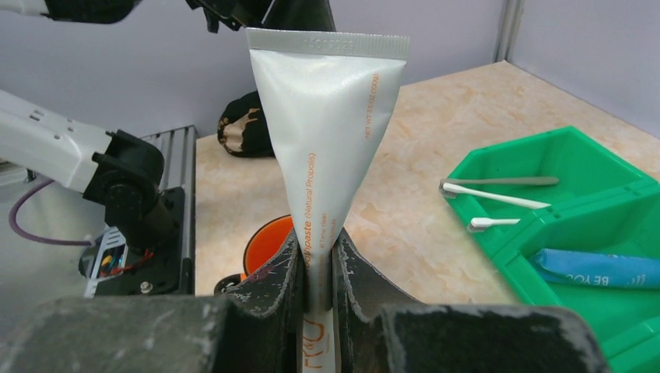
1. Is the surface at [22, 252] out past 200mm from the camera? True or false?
true
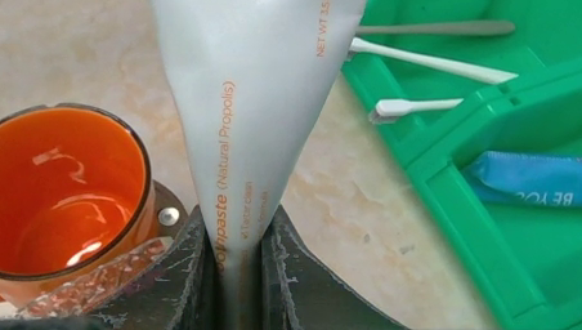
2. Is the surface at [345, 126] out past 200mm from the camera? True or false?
true
